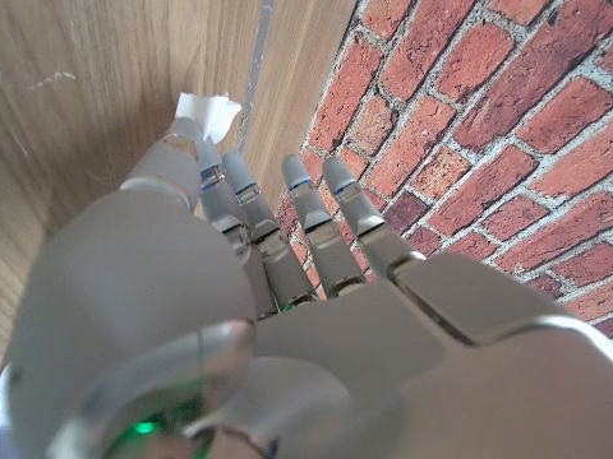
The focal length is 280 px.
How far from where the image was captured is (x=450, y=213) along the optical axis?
22.09 inches

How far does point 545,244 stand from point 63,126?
0.660 m

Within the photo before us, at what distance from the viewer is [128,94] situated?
0.141 metres

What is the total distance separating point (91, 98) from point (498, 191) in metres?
0.564

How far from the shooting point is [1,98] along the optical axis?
91mm

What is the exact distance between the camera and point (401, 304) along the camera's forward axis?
6.8 centimetres

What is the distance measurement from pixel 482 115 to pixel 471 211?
0.511 feet

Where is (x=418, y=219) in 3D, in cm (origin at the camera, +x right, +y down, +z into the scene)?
(21.6, -1.6, 59.4)

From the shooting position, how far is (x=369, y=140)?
53.8 cm

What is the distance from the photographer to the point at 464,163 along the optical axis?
0.503m

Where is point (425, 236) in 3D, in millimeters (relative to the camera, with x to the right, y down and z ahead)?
(237, 14, 610)

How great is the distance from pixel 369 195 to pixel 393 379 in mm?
565

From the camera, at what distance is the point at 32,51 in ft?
0.307

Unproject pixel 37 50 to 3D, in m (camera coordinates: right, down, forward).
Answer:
(-0.099, -0.061, 0.095)

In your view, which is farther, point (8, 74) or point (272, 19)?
point (272, 19)

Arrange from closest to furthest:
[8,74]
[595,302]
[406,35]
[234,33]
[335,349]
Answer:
[335,349]
[8,74]
[234,33]
[406,35]
[595,302]

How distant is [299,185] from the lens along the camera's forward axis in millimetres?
152

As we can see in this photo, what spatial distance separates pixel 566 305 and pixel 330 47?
0.600 meters

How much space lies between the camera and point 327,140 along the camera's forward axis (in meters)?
0.569

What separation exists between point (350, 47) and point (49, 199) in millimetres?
462

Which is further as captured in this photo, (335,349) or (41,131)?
(41,131)

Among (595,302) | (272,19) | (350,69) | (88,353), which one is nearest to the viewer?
(88,353)

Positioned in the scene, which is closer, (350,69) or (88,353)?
(88,353)
